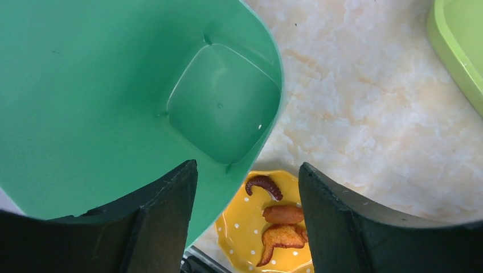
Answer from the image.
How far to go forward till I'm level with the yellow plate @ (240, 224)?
2.8 inches

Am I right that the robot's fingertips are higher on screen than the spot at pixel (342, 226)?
yes

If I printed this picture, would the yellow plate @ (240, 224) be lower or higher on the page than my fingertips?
lower

